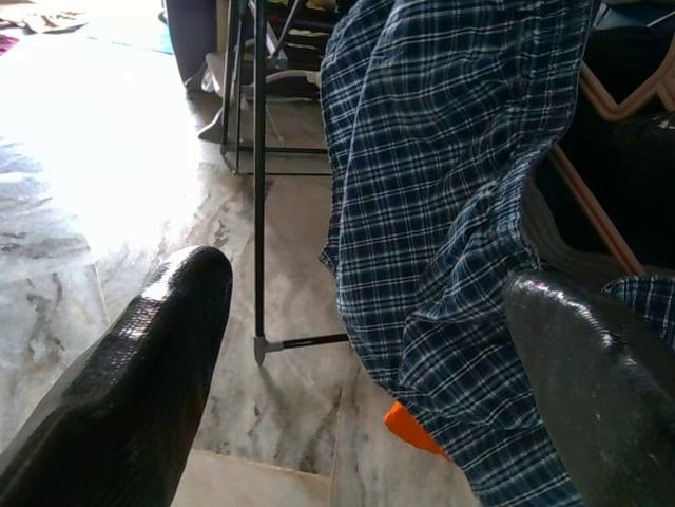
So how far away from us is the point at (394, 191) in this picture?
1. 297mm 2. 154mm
1. 297mm
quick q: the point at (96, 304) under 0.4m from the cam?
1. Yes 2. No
2. No
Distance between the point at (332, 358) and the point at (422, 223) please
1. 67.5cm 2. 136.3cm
1. 67.5cm
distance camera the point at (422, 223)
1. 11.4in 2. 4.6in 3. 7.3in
1. 11.4in
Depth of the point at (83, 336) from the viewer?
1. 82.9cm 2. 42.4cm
1. 82.9cm
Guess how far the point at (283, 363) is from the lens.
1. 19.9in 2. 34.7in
2. 34.7in
